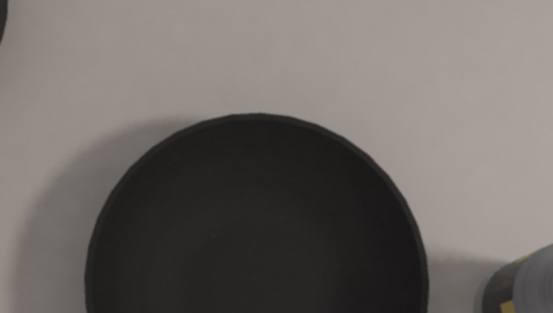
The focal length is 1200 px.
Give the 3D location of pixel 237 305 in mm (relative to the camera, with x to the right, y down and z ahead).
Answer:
(-17, 66, 535)

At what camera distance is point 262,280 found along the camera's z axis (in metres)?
0.538

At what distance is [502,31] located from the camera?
0.578 metres

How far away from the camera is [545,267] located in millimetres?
467

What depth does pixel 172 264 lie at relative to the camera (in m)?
0.536

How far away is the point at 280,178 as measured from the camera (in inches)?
21.31

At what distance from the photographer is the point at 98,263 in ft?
1.654

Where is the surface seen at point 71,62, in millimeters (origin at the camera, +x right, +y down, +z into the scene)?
(-95, -43, 556)

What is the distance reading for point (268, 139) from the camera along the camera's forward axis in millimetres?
529

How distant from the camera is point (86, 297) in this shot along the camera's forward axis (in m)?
0.495
